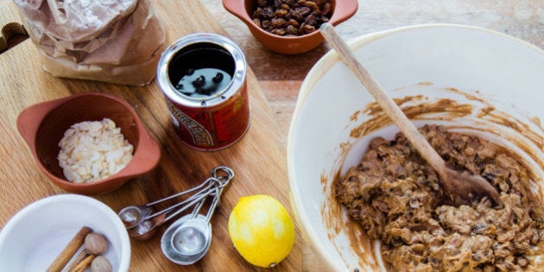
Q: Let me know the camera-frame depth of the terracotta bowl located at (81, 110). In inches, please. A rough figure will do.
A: 29 inches
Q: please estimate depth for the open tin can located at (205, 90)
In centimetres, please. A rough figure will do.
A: 70 centimetres
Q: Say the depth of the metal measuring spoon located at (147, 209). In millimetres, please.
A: 709 millimetres
